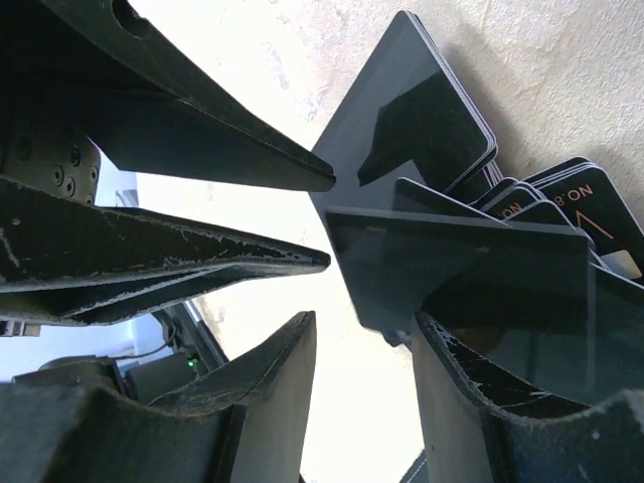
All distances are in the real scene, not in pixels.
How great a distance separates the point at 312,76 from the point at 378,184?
0.086 metres

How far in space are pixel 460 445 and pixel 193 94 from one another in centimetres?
10.1

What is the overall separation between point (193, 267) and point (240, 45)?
0.642 ft

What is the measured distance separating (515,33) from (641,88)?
40 millimetres

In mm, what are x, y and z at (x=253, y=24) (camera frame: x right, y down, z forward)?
(-38, -120, 248)

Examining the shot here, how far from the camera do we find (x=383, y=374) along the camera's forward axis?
0.687 feet

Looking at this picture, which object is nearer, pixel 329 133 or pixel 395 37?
pixel 395 37

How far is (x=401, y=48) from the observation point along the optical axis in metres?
0.133

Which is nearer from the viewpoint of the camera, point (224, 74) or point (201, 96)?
point (201, 96)

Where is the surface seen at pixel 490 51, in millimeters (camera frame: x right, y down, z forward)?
(53, -59, 132)

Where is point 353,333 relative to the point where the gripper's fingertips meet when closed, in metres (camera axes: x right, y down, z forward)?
(0.003, 0.019, 0.077)

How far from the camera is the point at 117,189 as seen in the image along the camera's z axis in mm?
600

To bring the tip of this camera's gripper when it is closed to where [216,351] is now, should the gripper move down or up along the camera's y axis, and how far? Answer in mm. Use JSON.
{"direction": "down", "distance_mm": 72}

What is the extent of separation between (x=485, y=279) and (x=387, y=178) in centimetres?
4.9

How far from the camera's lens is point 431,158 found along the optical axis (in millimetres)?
132

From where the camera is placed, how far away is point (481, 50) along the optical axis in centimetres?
13.4

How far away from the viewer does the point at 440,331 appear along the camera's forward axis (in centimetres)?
11.6

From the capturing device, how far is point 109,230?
0.096 meters

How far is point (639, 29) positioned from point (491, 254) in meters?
0.065

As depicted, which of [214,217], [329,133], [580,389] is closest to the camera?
[580,389]

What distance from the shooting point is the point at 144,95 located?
0.364 feet

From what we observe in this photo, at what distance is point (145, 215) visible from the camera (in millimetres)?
106

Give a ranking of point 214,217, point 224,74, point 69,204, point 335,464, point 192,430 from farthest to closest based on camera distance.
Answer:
point 214,217, point 224,74, point 335,464, point 69,204, point 192,430

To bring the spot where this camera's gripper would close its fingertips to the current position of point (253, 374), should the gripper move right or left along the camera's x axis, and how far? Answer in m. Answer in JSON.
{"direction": "left", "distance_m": 0.027}

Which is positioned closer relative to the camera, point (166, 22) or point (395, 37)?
point (395, 37)

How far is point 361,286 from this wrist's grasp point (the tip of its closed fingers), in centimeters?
2.5

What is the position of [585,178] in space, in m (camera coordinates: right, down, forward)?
(0.061, -0.015, 0.095)
